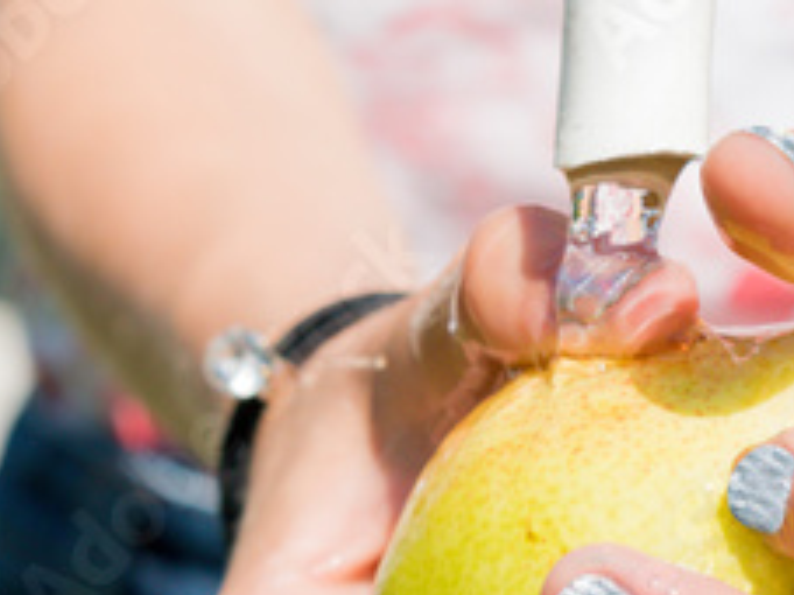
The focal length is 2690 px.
Of the pear at <673, 463> and the point at <494, 33>, the one sitting further away is the point at <494, 33>.
The real-world distance between the black wristband at <257, 400> and the pear at <673, 463> is approximately 96 mm.
The range from the camera to the black wristband at <257, 400> is 339 mm.
